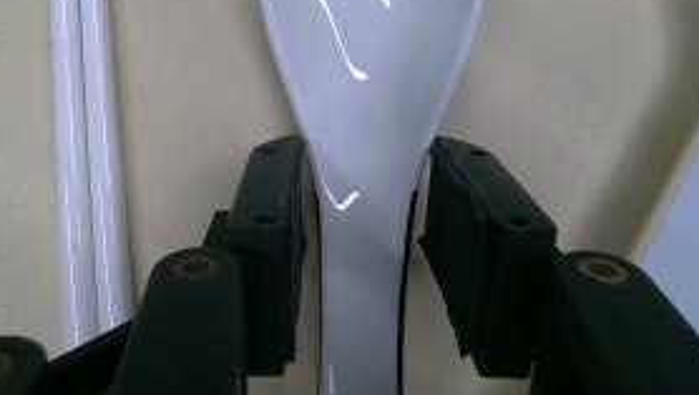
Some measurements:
What depth would a depth sensor at the camera report for the spot at (x=652, y=119)?
6 in
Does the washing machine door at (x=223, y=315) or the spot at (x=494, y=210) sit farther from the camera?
can't see any washing machine door
